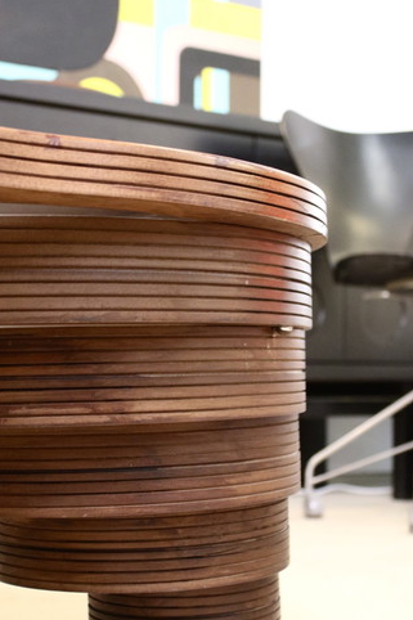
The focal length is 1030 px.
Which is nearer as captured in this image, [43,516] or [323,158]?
[43,516]

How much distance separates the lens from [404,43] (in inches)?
180

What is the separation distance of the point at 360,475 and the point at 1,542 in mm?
3109

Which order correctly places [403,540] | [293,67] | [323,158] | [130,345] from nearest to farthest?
[130,345], [403,540], [323,158], [293,67]

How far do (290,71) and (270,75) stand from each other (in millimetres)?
102

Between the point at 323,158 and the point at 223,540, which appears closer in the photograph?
the point at 223,540

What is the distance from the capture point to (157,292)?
36.1 inches

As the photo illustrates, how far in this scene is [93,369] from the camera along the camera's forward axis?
92 cm

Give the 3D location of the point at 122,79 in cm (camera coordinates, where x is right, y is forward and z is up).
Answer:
(-31, 386, 86)

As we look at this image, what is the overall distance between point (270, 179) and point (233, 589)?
0.45m

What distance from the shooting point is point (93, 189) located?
2.65 feet

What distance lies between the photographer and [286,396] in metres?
1.07

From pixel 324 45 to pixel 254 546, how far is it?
11.7 feet

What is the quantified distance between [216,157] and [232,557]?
1.39ft

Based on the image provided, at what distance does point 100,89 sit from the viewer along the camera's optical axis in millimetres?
3809

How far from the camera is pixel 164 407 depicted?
95 cm

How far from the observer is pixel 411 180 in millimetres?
3484

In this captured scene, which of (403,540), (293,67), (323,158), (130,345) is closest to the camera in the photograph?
(130,345)

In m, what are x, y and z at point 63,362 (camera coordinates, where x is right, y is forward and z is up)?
(-0.13, 0.91, -0.05)

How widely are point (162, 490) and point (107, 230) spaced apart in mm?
270

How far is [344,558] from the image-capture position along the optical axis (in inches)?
89.1

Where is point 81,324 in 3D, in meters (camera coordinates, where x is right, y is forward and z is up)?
(-0.11, 0.87, -0.01)

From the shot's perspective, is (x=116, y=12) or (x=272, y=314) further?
(x=116, y=12)
